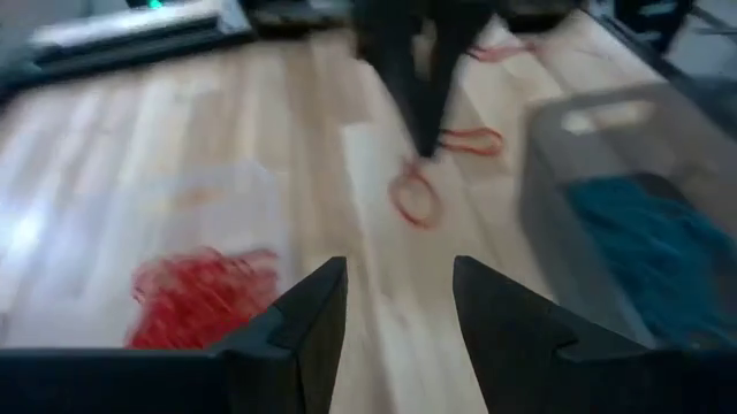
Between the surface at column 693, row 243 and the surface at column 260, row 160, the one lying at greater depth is the surface at column 260, row 160.
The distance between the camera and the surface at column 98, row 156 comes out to 38.9cm.
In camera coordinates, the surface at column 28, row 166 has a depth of 39.3cm.
